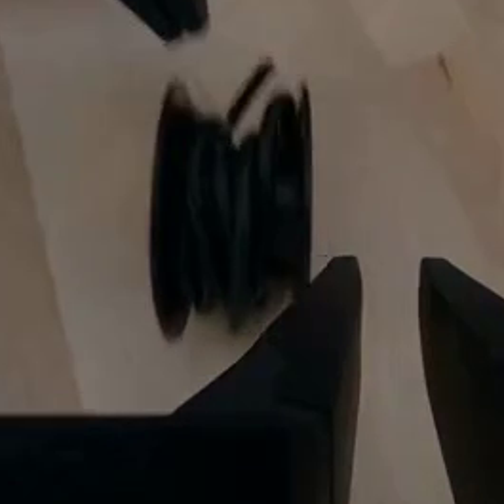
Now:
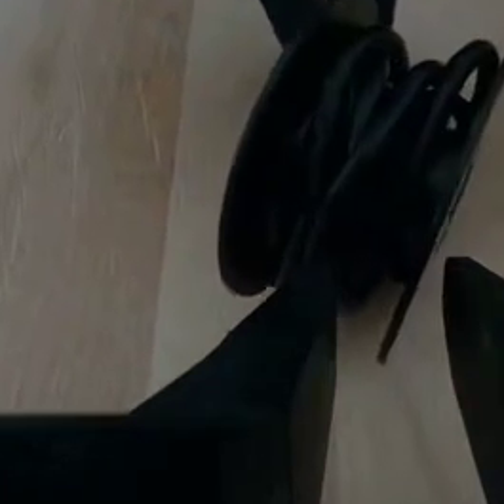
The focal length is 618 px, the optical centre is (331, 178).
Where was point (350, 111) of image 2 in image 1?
[205, 193]
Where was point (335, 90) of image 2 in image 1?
[188, 181]
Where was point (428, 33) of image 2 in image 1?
[236, 50]
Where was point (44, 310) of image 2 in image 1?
out of view
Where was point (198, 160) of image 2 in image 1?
[65, 224]
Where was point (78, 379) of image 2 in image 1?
hidden
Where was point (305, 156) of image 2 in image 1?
[180, 239]
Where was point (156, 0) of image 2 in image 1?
out of view
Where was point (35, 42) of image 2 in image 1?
out of view
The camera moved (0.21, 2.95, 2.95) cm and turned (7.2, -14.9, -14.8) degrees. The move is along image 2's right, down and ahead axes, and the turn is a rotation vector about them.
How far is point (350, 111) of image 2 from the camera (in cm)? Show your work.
Same point in image 1: (205, 193)
Lens distortion: small
Without the rotation = (205, 193) rotated by (-7.2, 14.9, 14.8) degrees = (356, 258)
Shift in y = 258 - 111 = 147 px
Pixels from centre = 258 - 178 = 80 px
Depth = (focal length * move down - pixels from centre * move ahead) / shift = (618 * 2.95 - 80 * 2.95) / 147 = (1823.1 - 236) / 147 = 1587.1 / 147 = 10.8 cm
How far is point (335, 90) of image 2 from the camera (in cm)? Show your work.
Same point in image 1: (188, 181)
Lens distortion: small
Without the rotation = (188, 181) rotated by (-7.2, 14.9, 14.8) degrees = (343, 242)
Shift in y = 242 - 90 = 152 px
Pixels from centre = 242 - 178 = 64 px
Depth = (focal length * move down - pixels from centre * move ahead) / shift = (618 * 2.95 - 64 * 2.95) / 152 = (1823.1 - 188.8) / 152 = 1634.3 / 152 = 10.8 cm
